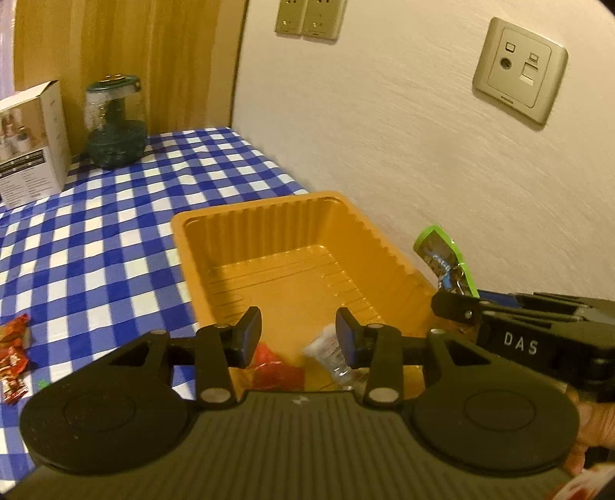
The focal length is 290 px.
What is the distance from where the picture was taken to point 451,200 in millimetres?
279

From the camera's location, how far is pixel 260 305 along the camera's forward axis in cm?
28.9

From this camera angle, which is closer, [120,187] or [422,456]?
[422,456]

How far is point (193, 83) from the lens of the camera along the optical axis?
524mm

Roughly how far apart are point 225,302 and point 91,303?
151 mm

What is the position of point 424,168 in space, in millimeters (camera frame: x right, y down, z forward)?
(142, -84, 295)

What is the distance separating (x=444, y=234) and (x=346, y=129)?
0.239m

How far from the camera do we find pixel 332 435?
0.158ft

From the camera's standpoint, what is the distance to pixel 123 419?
0.147ft

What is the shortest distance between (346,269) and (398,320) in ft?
0.300

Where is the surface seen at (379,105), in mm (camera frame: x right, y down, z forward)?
(100, -170, 316)

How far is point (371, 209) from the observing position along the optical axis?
37.9cm

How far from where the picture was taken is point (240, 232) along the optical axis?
1.018 ft

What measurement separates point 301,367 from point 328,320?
7.6 centimetres

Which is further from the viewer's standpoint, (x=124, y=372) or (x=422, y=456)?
(x=124, y=372)

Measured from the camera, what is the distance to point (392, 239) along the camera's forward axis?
1.187 feet

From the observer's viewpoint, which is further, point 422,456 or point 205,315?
point 205,315
